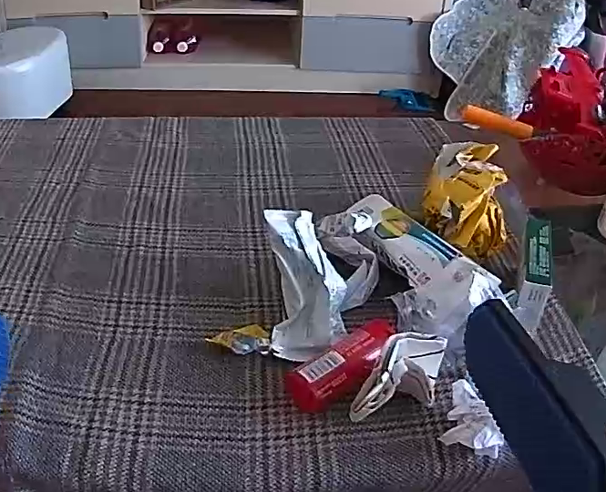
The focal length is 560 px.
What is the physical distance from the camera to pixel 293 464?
1.197 ft

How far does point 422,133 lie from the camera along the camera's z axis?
75.9cm

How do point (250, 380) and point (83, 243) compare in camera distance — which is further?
point (83, 243)

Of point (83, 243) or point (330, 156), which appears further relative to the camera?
point (330, 156)

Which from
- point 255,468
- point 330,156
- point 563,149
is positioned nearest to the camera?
point 255,468

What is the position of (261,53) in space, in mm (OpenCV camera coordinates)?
(-133, -631, 1767)

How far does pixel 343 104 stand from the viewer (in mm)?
1738

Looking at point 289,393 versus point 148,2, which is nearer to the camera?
point 289,393

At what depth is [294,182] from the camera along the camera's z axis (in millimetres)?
640

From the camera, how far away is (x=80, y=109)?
159.5cm

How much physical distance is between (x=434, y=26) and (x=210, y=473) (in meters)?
1.614

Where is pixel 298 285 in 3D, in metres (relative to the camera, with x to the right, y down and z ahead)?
(-0.003, 0.032, 0.447)

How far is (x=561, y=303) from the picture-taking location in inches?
19.94

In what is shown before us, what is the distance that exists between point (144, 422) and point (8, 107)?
1.276m

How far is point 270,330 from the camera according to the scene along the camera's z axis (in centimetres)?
46.3

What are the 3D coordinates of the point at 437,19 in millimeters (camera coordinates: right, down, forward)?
(446, -705, 1656)

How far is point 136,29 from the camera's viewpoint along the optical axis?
160.5 centimetres

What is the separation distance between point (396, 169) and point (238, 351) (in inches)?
13.36

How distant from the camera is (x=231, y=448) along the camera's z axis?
1.216 feet

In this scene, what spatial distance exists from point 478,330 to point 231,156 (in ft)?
1.937

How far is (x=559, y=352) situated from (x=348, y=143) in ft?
1.281

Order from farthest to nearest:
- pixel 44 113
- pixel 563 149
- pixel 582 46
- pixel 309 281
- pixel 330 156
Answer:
pixel 582 46
pixel 44 113
pixel 330 156
pixel 563 149
pixel 309 281

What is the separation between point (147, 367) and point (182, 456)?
0.281 ft
